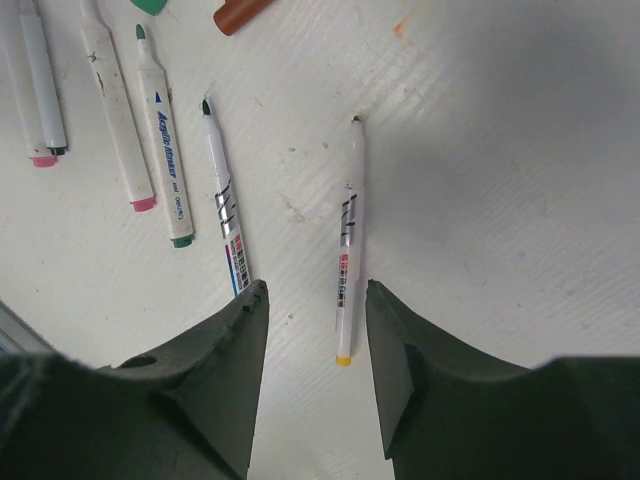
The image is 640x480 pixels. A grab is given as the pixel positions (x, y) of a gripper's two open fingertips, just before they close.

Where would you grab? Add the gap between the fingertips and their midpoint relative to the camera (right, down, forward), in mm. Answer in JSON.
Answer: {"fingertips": [[325, 298], [368, 309]], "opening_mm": 24, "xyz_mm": [13, 32, 206]}

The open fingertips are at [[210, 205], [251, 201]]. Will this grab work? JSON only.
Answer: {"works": true}

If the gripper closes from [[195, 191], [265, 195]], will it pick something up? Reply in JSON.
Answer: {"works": true}

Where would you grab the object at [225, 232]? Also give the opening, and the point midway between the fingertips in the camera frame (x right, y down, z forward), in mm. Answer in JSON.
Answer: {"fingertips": [[204, 195], [253, 193]], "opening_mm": 30, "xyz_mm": [-49, -25, 203]}

